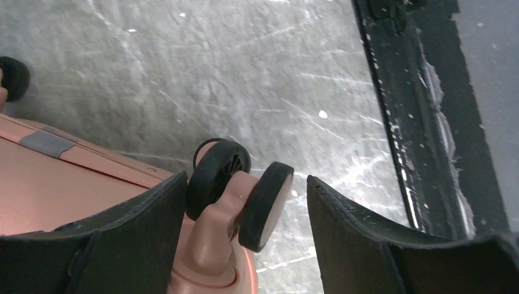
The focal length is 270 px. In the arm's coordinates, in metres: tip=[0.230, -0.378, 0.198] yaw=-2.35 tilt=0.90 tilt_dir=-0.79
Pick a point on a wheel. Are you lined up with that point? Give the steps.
Wheel: at (251, 235)
Spot straight below the gripper: (252, 164)
Error right in the image ≈ 0.002 m
Error up in the image ≈ -0.028 m
Image right, in the arm's axes = (cos(yaw), sin(yaw)) = (cos(-2.35), sin(-2.35)) = (-0.703, -0.711)
Image up, in the arm's axes = (-sin(yaw), cos(yaw)) = (0.711, -0.703)
Move = error right · image right + error up · image up = 0.002 · (-0.703, -0.711) + (-0.028) · (0.711, -0.703) = (-0.021, 0.018) m
New position = tip + move = (0.230, -0.378) + (-0.021, 0.018) = (0.209, -0.360) m
Distance to move = √((-0.021)² + 0.018²) = 0.028 m
Lined up (within 0.02 m)? 0.028 ≥ 0.02, so no
